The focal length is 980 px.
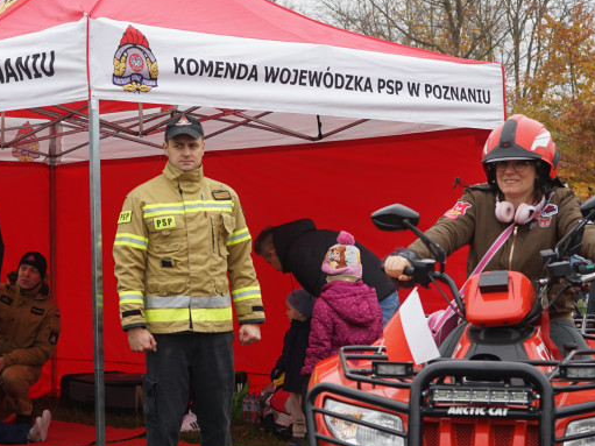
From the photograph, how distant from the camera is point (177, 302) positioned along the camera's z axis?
541 centimetres

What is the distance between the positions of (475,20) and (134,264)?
946 inches

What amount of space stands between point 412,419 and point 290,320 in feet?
17.0

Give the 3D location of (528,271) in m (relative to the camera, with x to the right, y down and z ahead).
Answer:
(0.92, 0.20, 4.00)

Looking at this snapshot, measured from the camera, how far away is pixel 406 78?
21.7 ft

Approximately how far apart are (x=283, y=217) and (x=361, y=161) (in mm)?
986

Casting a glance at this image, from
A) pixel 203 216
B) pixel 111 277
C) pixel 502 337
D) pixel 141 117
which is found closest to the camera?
pixel 502 337

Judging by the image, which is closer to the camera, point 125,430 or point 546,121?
point 125,430

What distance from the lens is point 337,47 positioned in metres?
6.27

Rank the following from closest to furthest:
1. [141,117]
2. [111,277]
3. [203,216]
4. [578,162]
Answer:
[203,216] → [141,117] → [111,277] → [578,162]

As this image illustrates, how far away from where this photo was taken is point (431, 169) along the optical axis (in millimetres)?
8078

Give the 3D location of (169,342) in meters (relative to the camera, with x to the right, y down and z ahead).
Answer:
(-0.71, 0.67, 5.40)

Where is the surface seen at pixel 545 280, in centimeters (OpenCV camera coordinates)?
(86, 20, 347)

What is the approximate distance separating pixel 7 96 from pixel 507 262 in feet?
9.84

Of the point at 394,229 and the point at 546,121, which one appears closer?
the point at 394,229

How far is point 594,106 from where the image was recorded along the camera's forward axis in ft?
81.0

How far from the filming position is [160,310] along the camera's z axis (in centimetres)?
541

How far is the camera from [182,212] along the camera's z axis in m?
5.51

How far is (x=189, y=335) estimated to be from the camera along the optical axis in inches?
215

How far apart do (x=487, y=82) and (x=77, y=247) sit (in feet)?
16.2

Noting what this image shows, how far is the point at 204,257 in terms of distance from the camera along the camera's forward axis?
5.51 meters

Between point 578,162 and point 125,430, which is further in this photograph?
point 578,162

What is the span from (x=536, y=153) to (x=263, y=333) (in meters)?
5.67
